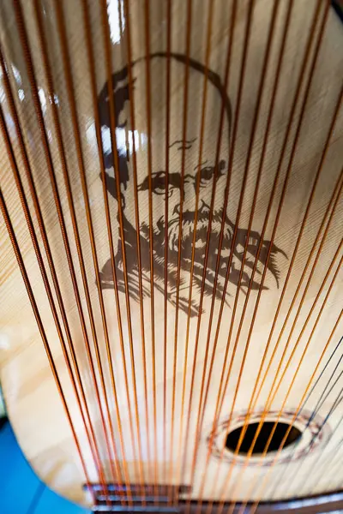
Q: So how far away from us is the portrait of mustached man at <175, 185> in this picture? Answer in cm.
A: The camera is 31.2 cm from the portrait of mustached man at <175, 185>.
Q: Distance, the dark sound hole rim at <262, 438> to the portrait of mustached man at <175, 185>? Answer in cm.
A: Around 27.6 cm.
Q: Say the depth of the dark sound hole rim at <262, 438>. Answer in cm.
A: 49.1 cm or so.
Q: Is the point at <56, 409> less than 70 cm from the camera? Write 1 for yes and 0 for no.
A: 1
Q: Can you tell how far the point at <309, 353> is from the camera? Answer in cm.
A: Roughly 40.3 cm.
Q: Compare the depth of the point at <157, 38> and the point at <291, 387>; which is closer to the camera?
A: Pretty sure it's the point at <157, 38>.
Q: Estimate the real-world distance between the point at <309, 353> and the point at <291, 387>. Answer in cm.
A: Estimated: 3.2 cm.
